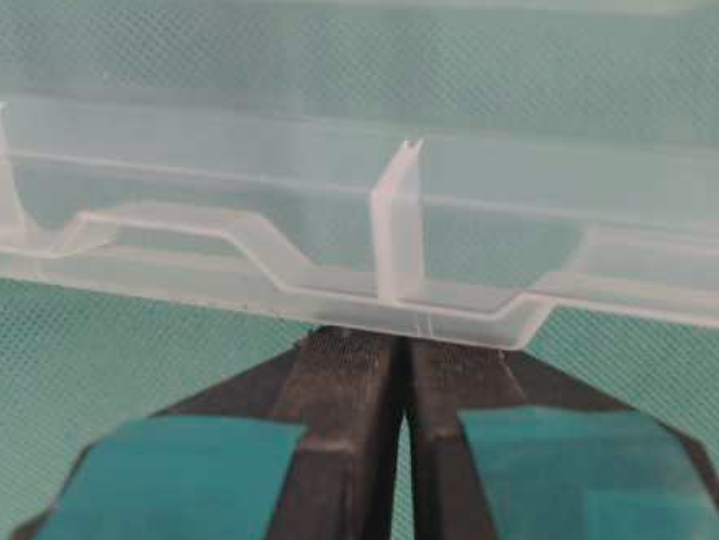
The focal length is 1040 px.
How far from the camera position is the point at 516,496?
76 millimetres

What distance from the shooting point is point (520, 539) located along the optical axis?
0.234ft

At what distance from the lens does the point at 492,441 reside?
8.4 cm

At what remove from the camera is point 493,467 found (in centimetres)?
8.0

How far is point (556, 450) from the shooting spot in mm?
82

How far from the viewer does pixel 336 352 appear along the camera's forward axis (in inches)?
4.45

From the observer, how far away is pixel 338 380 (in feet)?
0.340

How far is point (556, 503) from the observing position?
0.247 ft

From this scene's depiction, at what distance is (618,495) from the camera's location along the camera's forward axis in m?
0.076
